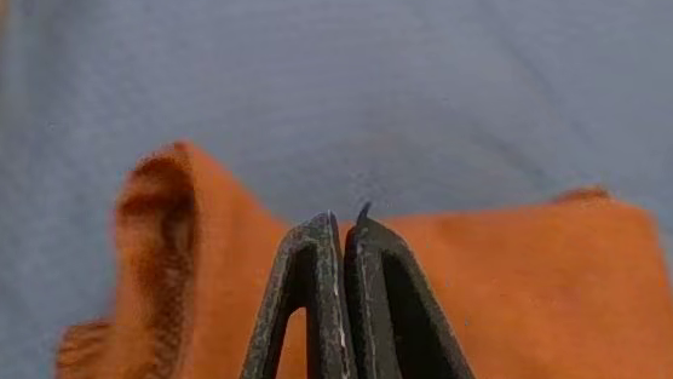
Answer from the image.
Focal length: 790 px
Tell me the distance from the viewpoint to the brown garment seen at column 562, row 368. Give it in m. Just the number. 0.224
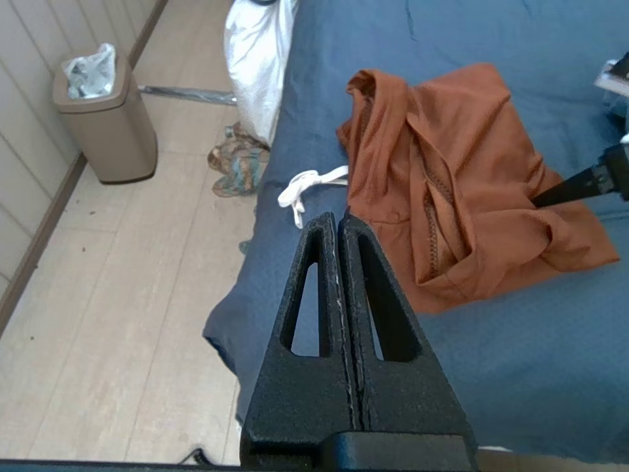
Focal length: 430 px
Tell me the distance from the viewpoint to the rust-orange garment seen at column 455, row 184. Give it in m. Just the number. 0.386
